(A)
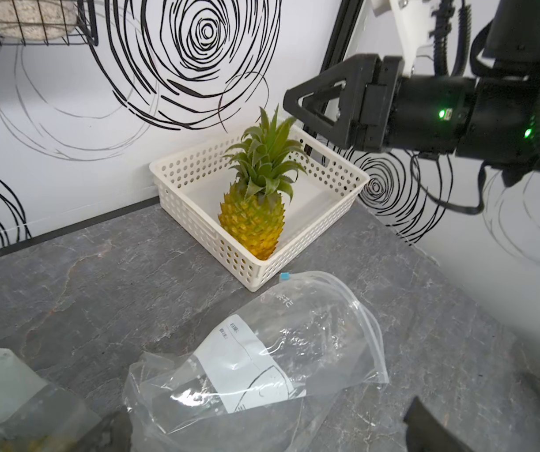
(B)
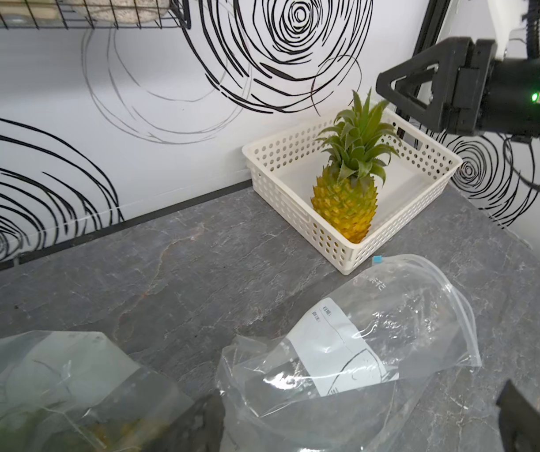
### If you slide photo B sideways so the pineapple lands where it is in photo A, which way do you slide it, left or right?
Left

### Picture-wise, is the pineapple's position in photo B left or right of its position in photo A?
Right

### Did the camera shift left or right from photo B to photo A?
Right

